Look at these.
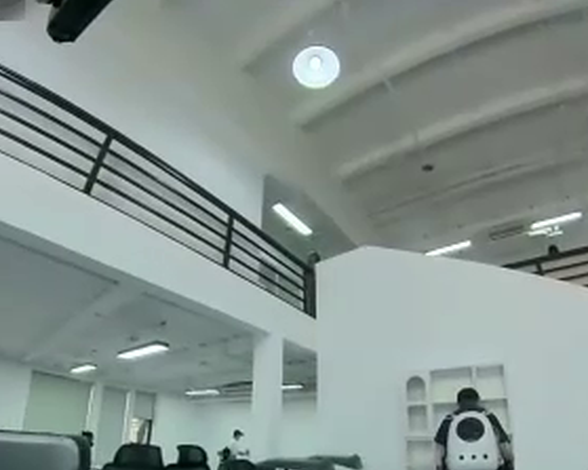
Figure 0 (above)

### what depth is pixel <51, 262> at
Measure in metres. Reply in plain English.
From the look of it, pixel <51, 262> is 2.41 m from the camera.

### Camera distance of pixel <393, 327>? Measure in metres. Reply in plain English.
The distance from the camera to pixel <393, 327> is 3.44 m.

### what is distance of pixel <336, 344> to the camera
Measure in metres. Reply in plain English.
Pixel <336, 344> lies at roughly 3.78 m from the camera.

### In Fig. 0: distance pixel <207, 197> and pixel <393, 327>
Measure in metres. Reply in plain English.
A straight line from pixel <207, 197> to pixel <393, 327> would be 2.51 m long.

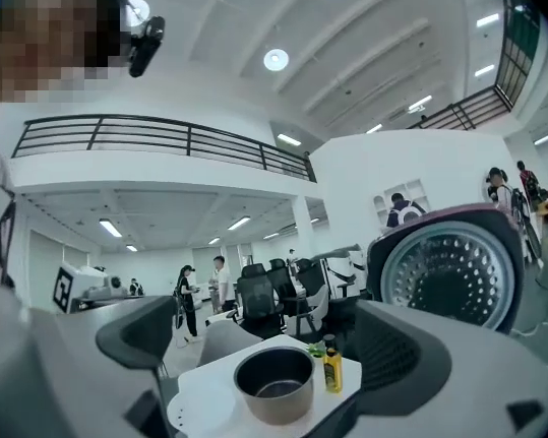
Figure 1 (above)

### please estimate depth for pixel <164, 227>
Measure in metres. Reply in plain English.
The distance from the camera to pixel <164, 227> is 3.76 m.

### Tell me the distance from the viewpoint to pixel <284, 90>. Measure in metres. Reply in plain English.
Pixel <284, 90> lies at roughly 4.59 m from the camera.

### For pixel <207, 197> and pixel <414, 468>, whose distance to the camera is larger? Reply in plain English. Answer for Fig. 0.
Seen from the camera, of pixel <207, 197> and pixel <414, 468> the further one is pixel <207, 197>.

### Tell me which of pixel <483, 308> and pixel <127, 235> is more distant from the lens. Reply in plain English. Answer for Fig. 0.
As for pixel <483, 308> and pixel <127, 235>, the farther away is pixel <483, 308>.

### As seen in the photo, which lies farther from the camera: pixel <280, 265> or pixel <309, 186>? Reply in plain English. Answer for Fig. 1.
Of pixel <280, 265> and pixel <309, 186>, the one with the larger depth is pixel <309, 186>.

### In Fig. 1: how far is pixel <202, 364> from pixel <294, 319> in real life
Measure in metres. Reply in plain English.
The real-world distance between pixel <294, 319> and pixel <202, 364> is approximately 1.15 m.

